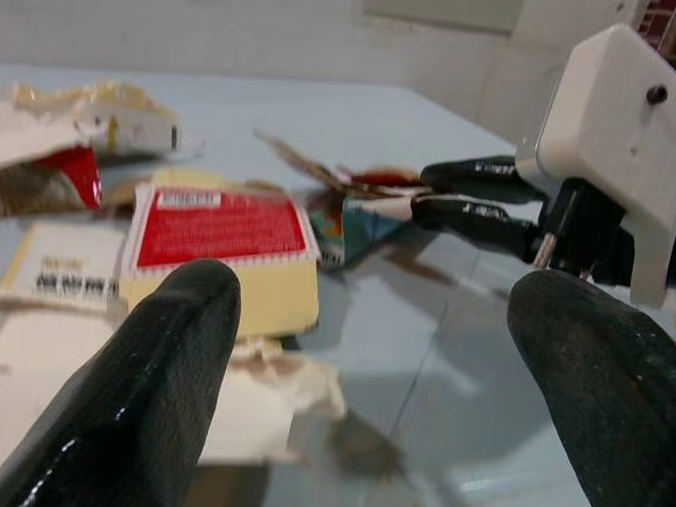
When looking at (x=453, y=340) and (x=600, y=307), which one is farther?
(x=453, y=340)

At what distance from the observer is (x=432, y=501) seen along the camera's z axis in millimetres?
138

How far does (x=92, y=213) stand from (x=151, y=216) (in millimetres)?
62

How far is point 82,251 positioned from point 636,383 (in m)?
0.217

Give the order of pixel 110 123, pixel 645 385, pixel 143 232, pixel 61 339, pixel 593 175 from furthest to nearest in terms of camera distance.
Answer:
pixel 110 123 → pixel 143 232 → pixel 61 339 → pixel 593 175 → pixel 645 385

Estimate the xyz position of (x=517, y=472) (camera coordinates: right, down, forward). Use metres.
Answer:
(0.059, 0.072, 0.151)

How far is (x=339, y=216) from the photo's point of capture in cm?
26.9

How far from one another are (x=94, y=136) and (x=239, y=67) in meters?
0.601

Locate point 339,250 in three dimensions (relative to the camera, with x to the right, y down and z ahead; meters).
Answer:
(0.001, -0.002, 0.251)

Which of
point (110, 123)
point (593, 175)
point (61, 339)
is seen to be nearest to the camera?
point (593, 175)

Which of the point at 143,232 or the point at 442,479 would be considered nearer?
the point at 442,479

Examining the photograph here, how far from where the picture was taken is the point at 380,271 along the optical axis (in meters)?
0.253

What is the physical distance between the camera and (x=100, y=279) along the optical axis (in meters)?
0.201

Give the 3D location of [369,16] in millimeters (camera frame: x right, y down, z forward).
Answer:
(58, -424, 816)

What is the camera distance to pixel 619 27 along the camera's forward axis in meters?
0.134

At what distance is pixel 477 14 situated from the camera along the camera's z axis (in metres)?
0.834

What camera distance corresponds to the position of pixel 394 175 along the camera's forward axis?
0.890 ft

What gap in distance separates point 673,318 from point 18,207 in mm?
364

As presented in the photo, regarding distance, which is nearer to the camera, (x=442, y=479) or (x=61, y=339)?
(x=442, y=479)

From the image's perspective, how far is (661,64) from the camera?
13.9cm

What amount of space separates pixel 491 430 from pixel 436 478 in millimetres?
32

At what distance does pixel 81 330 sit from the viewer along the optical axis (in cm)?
18.1

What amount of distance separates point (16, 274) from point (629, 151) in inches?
9.07
